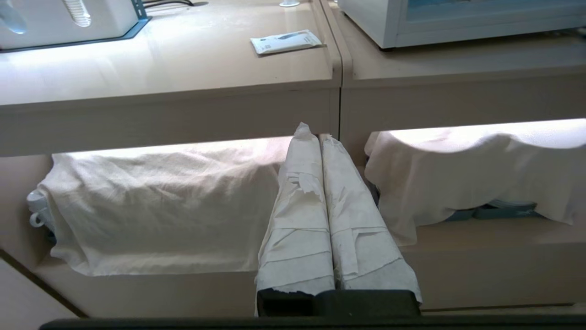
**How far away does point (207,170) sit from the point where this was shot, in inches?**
30.6in

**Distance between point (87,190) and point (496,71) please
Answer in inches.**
36.9in

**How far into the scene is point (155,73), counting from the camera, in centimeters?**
51.2cm

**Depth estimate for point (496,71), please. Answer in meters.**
0.440m

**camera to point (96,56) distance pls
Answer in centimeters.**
60.4cm

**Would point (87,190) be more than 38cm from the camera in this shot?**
Yes

